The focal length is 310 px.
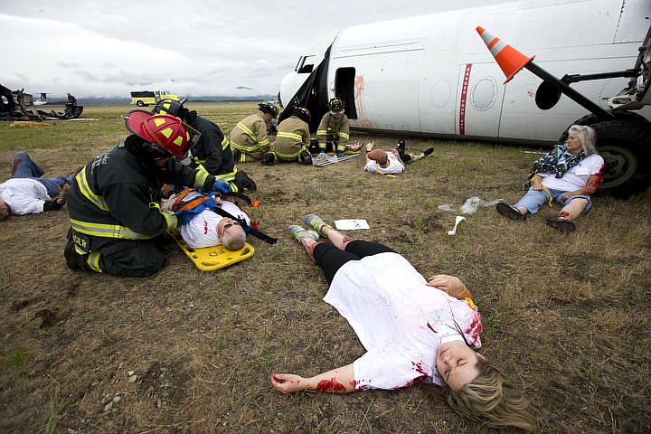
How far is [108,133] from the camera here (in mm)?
14586

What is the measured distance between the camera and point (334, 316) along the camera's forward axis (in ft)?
8.43

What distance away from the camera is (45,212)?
4.81 metres

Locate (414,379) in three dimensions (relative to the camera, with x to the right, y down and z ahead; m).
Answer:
(0.56, 1.03, 1.95)

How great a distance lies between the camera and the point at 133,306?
2.71 metres

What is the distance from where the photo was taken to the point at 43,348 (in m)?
2.26

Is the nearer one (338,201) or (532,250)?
(532,250)

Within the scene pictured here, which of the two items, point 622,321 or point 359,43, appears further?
point 359,43

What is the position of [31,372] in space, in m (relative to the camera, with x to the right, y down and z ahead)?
(-1.97, 1.04, 2.07)

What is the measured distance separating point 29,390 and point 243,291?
1.50 metres

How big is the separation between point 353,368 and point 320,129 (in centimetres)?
749

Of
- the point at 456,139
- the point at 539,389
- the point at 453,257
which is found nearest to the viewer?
the point at 539,389

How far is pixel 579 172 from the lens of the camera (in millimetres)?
4371

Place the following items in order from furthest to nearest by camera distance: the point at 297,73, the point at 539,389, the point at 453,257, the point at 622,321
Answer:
the point at 297,73 → the point at 453,257 → the point at 622,321 → the point at 539,389

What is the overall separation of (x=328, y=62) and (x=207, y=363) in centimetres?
981

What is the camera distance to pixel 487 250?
3471mm

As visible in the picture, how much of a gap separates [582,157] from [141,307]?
577 cm

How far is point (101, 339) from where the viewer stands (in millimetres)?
2348

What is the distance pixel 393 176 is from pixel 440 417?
5.05 m

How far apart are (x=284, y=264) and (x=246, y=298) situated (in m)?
0.63

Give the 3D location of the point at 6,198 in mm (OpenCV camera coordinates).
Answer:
(-4781, -278, 4629)

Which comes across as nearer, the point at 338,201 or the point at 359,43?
the point at 338,201

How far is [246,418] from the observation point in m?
1.81
